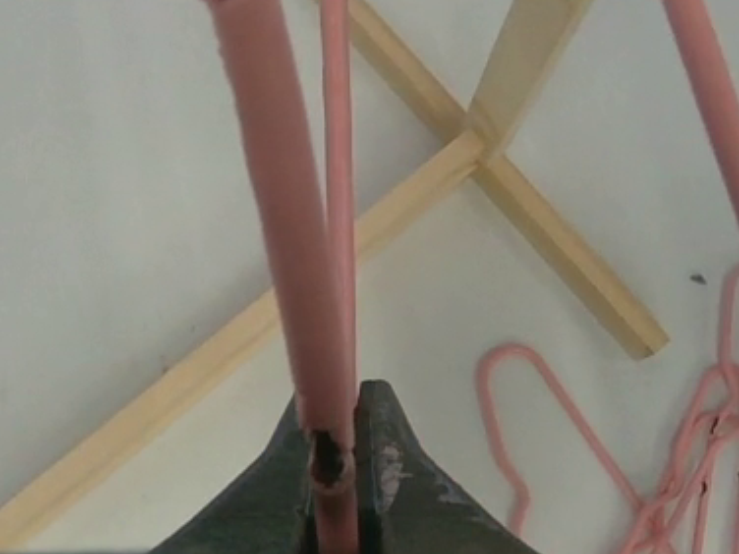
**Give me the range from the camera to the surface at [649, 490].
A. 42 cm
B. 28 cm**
A

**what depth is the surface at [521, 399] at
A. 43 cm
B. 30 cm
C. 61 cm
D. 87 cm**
A

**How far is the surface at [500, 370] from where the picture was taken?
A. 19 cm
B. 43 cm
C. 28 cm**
B

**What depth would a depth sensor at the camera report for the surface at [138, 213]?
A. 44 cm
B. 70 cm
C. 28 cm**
A

